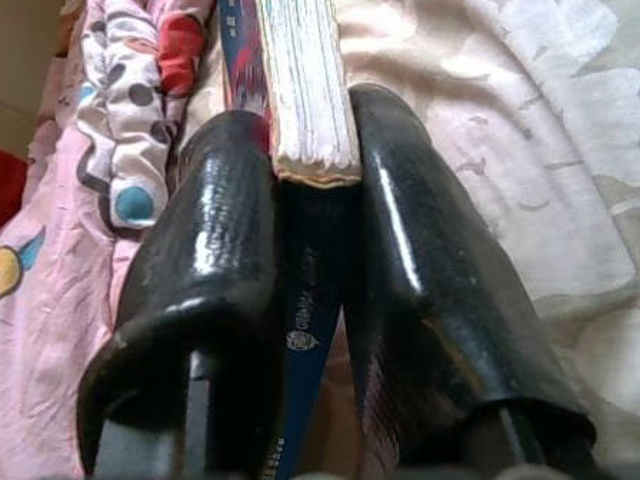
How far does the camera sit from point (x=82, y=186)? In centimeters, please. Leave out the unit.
41.9

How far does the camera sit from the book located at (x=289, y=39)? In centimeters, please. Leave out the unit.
8.4

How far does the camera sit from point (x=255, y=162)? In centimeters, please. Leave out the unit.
6.7

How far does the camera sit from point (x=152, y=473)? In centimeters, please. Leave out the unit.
6.4

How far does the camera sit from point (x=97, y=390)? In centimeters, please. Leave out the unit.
7.0

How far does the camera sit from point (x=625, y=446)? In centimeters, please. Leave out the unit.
15.3

